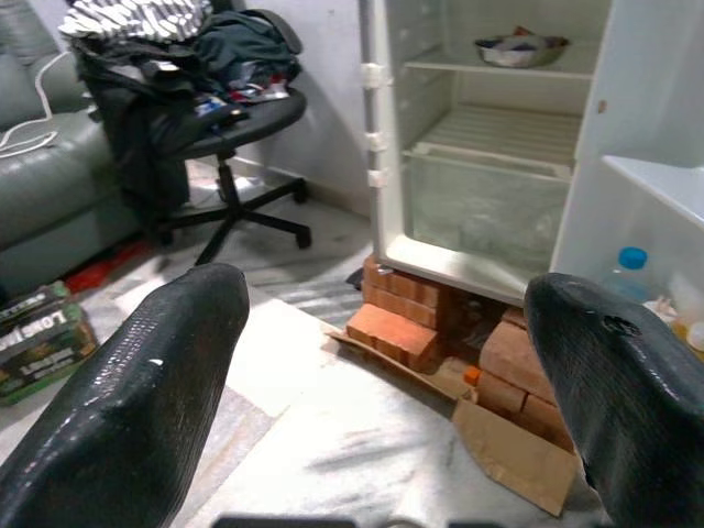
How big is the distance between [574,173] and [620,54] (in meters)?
0.138

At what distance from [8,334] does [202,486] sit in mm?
584

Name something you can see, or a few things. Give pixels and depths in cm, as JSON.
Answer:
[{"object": "bowl", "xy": [523, 47], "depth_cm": 70.4}]

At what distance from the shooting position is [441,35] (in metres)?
0.848

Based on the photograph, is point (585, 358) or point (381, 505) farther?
point (381, 505)

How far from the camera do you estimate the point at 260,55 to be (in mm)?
1123

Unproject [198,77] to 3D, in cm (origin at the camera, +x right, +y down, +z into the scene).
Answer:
(-37.8, -44.4, 106.1)

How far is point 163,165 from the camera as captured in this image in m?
1.062

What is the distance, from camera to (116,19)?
1.010 m

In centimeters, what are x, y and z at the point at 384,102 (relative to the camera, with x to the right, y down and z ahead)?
(4.9, -28.5, 79.2)

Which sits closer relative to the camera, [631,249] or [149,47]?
[631,249]

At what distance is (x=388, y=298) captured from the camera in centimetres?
101.8

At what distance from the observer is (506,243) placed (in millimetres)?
889

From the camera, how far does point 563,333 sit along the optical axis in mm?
81

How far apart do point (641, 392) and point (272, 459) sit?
0.897 metres

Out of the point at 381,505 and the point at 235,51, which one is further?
the point at 235,51

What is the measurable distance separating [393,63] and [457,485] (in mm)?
755

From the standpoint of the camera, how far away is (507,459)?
31.08 inches
